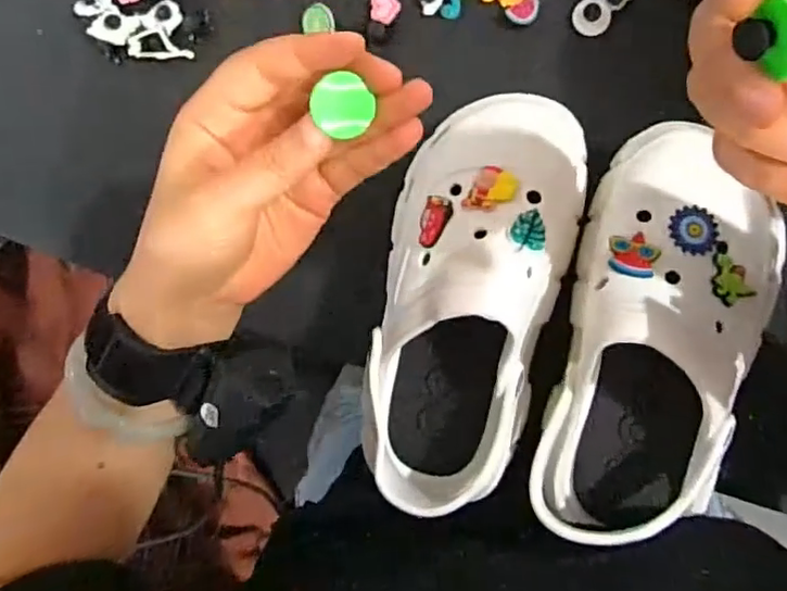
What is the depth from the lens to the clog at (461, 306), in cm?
37.0
